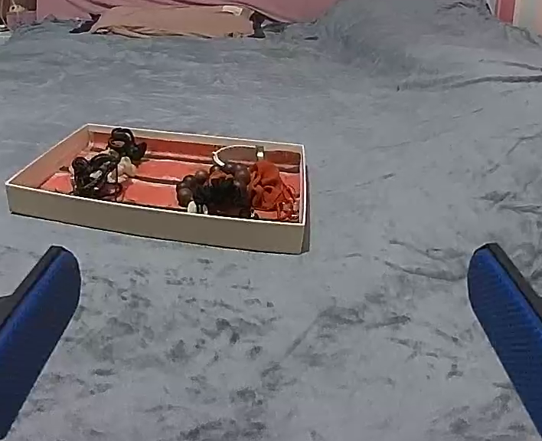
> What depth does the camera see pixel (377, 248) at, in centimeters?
I'd say 47.8 cm.
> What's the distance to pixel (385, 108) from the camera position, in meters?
The depth is 0.920 m.
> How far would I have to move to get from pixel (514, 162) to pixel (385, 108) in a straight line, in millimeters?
About 388 mm apart.
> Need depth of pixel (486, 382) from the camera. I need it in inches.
12.6 in or so.
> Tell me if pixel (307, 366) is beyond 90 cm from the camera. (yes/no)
no
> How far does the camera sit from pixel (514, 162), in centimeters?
Roughly 57.9 cm.
